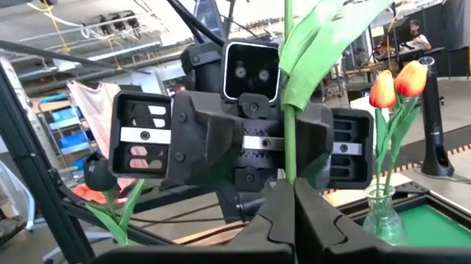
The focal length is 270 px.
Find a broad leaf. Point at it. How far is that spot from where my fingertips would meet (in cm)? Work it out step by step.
Where the fingertips would meet: at (293, 192), depth ≈ 10.9 cm
Broad leaf: at (339, 31), depth ≈ 10.5 cm
Ahead = object depth - fingertip depth = 10.5 - 10.9 = -0.4 cm
Right of the fingertips ≈ 1.8 cm
Down from the fingertips ≈ -6.4 cm
Distance = √(ahead² + right² + down²) = √((-0.4)² + 1.8² + (-6.4)²) = 6.7 cm
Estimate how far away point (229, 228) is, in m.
0.686
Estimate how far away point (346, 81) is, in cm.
492.0
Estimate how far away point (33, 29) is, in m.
3.599
